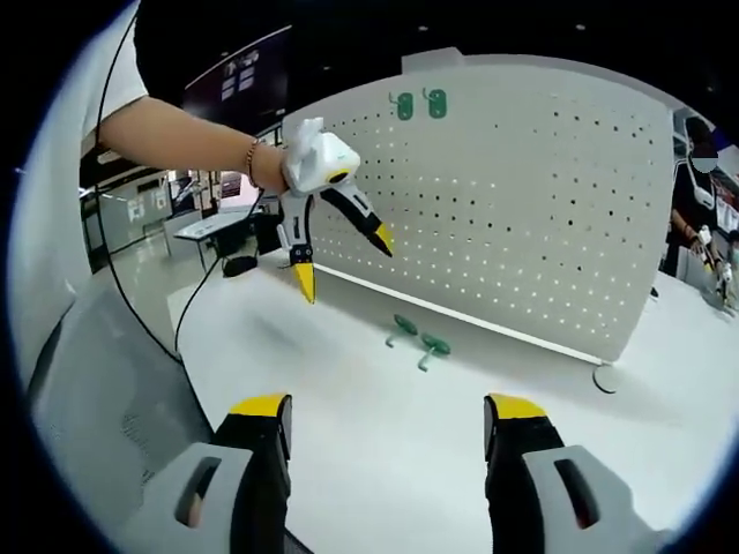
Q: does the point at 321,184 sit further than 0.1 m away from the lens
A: yep
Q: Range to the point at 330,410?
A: approx. 0.224 m
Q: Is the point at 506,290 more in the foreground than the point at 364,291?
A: yep
